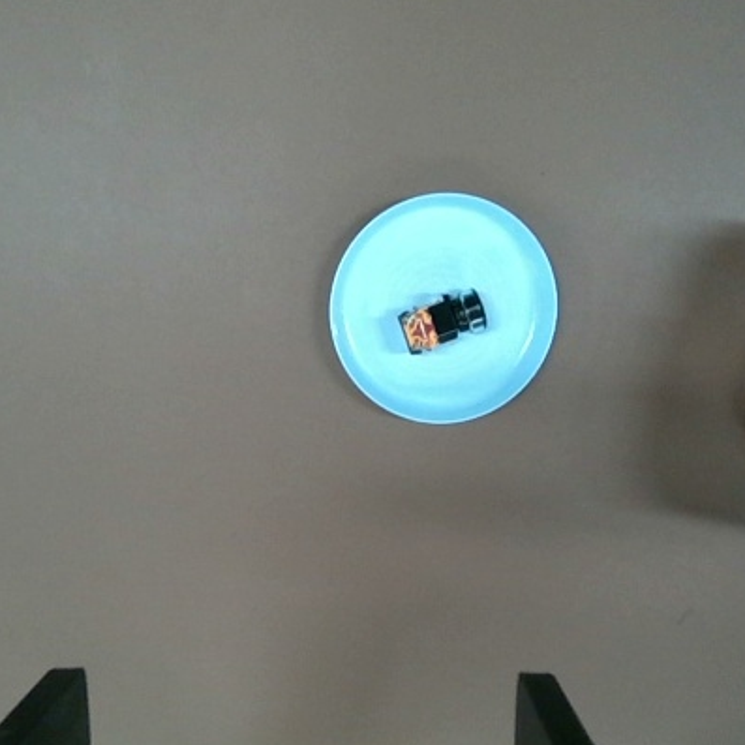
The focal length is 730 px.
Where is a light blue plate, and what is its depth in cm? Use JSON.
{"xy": [440, 243], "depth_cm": 59.1}
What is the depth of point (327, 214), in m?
0.593
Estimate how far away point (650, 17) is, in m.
0.565
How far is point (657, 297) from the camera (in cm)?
61.3
